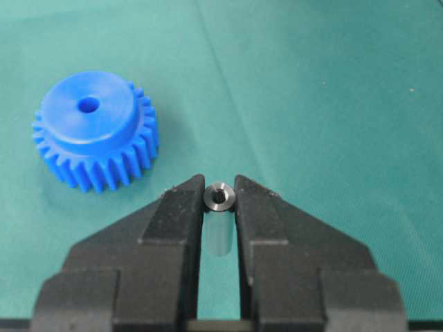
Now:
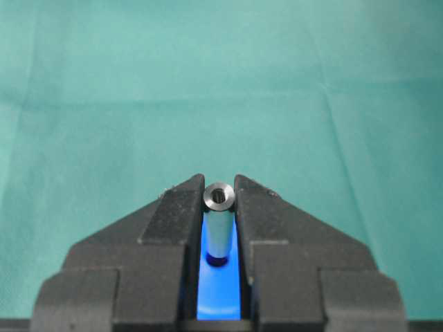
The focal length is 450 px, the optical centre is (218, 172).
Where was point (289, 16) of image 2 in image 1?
out of view
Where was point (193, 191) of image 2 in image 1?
on the gripper
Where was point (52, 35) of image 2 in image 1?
out of view
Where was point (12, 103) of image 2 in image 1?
out of view
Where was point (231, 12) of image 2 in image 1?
out of view
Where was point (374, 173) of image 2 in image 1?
[237, 47]
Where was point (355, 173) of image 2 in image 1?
[221, 49]
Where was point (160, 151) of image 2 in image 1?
[47, 52]
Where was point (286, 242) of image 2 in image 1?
on the gripper
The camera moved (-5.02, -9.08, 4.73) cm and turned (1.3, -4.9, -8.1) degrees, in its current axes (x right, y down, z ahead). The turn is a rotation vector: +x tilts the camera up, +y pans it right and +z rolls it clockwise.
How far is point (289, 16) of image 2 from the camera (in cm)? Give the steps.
Same point in image 1: out of view, so can't triangulate
Depth by eye ≈ 41.4 cm
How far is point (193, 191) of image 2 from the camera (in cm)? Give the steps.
Same point in image 1: it moves with the camera, so can't triangulate
Depth by eye ≈ 13.0 cm
